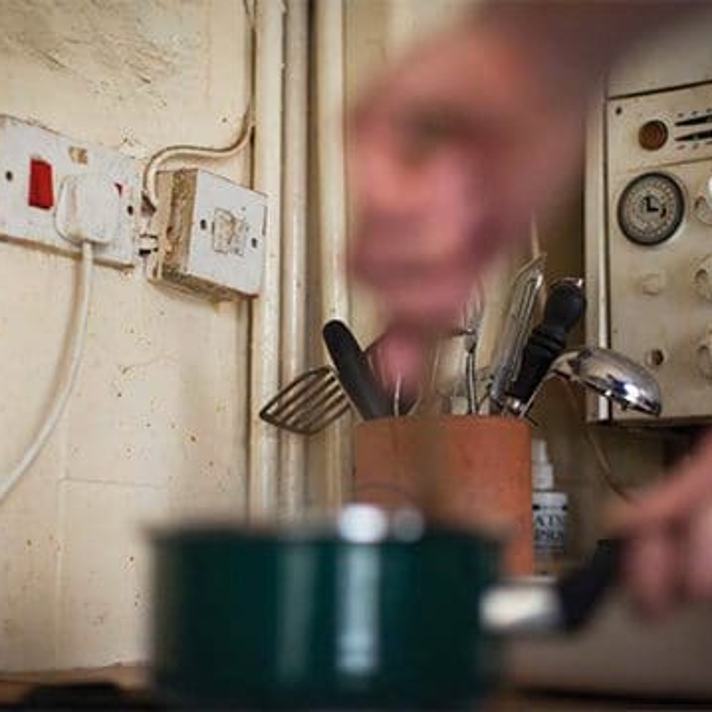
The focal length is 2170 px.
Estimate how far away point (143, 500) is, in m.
1.564
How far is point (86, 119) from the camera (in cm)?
153.5
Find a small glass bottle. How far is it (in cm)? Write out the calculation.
Pixel: (548, 514)
Endpoints: (542, 441), (552, 574)
Span in the image = √((552 − 542)² + (574 − 441)²) = 133 px
Real span ≈ 10.3 cm
Distance = focal length × real span ÷ span in the image = 2170 × 10.3 ÷ 133 = 168.1 cm
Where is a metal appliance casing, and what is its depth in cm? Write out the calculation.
Pixel: (667, 268)
Endpoints: (695, 419), (711, 82)
Span in the image = √((711 − 695)² + (419 − 82)²) = 337 px
Real span ≈ 26.1 cm
Distance = focal length × real span ÷ span in the image = 2170 × 26.1 ÷ 337 = 168.1 cm
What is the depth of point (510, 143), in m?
1.085
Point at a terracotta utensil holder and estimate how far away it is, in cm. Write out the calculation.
Pixel: (453, 474)
Endpoints: (356, 437), (532, 504)
Span in the image = √((532 − 356)² + (504 − 437)²) = 188 px
Real span ≈ 13.4 cm
Distance = focal length × real span ÷ span in the image = 2170 × 13.4 ÷ 188 = 154.7 cm
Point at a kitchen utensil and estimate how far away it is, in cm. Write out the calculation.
Pixel: (514, 328)
Endpoints: (494, 403), (542, 252)
Span in the image = √((542 − 494)² + (403 − 252)²) = 158 px
Real span ≈ 11.9 cm
Distance = focal length × real span ÷ span in the image = 2170 × 11.9 ÷ 158 = 163.4 cm
